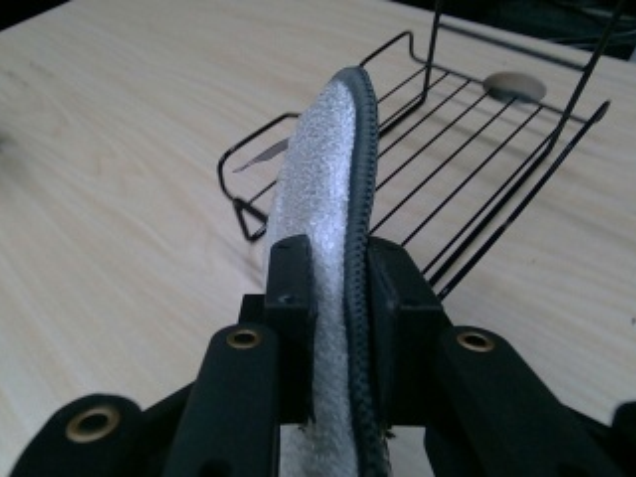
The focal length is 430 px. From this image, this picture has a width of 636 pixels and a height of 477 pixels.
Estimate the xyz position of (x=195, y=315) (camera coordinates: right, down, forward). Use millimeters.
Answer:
(-71, 45, 248)

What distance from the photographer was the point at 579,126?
0.329 metres

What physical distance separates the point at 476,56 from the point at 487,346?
0.391 m

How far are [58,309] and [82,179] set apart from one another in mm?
119

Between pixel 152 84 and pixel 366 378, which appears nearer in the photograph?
pixel 366 378

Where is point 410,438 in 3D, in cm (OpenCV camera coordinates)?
(4.2, 9.2, 20.1)

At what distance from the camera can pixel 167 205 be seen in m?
0.304

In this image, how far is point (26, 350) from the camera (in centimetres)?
23.9

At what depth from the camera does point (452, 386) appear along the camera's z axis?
2.50 inches

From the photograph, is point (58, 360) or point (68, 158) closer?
point (58, 360)

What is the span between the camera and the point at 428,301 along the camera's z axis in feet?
0.249

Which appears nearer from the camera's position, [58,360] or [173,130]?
[58,360]

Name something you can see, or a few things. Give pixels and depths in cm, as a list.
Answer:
- insole (322, 187): 11.2 cm
- rack (456, 150): 32.0 cm

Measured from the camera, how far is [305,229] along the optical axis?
11.0 centimetres

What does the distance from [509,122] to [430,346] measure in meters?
0.310

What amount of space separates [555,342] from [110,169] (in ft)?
1.063

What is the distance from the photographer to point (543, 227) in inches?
10.75

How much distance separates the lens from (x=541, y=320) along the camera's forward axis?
23.4cm
